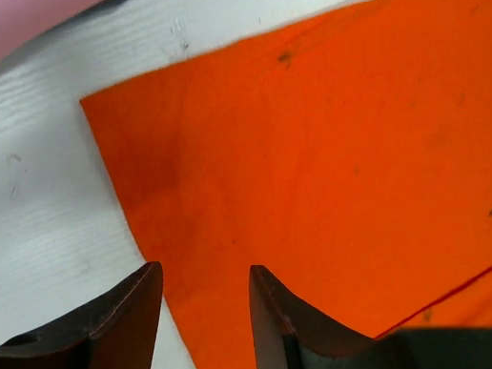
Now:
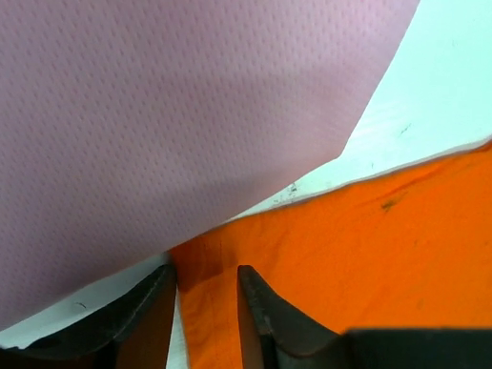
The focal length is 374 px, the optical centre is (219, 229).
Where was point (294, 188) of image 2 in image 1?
[186, 44]
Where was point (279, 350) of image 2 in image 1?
on the gripper
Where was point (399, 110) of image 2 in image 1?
out of view
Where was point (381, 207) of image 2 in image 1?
[278, 60]
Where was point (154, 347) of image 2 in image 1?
on the gripper
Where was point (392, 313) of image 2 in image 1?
[326, 177]
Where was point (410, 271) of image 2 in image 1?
[332, 131]
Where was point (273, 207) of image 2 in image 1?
[170, 63]
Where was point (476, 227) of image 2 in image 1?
[393, 84]
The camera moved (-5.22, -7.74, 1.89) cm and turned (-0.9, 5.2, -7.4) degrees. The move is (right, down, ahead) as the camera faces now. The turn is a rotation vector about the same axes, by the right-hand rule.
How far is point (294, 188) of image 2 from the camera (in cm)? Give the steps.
Match in image 1: (186, 44)
Lens distortion: small
Without the rotation = (186, 44) rotated by (0.9, -5.2, 7.4) degrees = (176, 30)
Parallax in y = 30 − 188 = -158 px
Pixels from centre = 30 − 229 = -199 px
Depth = (focal length × move down − pixels from centre × move ahead) / parallax = (374 × (-7.74) − (-199) × 1.89) / (-158) = (-2894.76 − (-376.11)) / (-158) = -2518.65 / (-158) = 15.9 cm
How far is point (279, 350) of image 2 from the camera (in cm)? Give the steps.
Match in image 1: it moves with the camera, so can't triangulate
Estimated depth ≈ 6.5 cm
